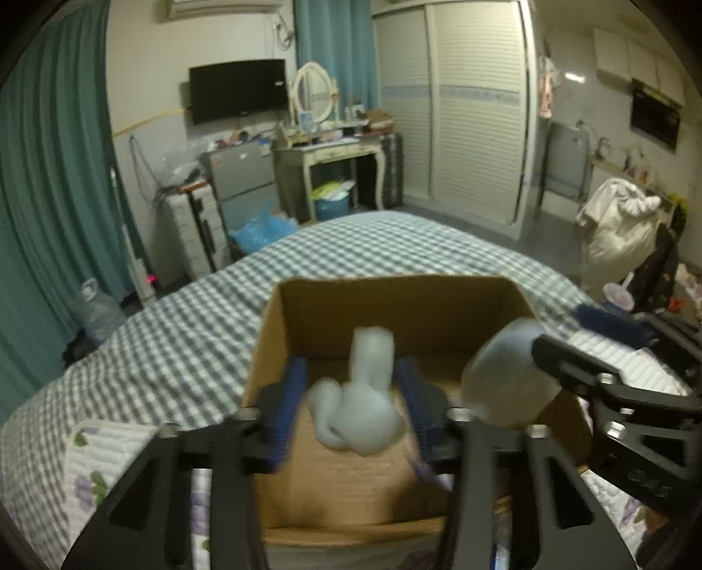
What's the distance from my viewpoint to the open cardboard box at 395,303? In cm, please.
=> about 22.9cm
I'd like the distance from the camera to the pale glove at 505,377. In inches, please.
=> about 5.1in
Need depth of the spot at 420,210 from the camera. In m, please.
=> about 2.275m
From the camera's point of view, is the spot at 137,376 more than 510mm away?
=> no
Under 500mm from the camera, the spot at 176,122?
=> no
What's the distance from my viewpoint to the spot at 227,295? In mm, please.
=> about 360mm
